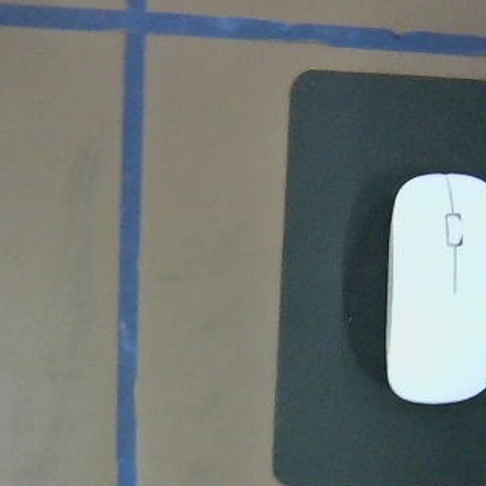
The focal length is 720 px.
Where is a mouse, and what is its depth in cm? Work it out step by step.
Location: (449, 286)
Edges: (445, 402), (452, 174)
Span in pixels = sqrt((452 - 445)^2 + (402 - 174)^2) = 228 px
True span ≈ 11.0 cm
Distance from the camera = focal length * true span / span in pixels = 720 * 11.0 / 228 = 34.7 cm
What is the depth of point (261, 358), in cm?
36.0
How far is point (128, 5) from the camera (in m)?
0.33
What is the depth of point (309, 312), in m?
0.36
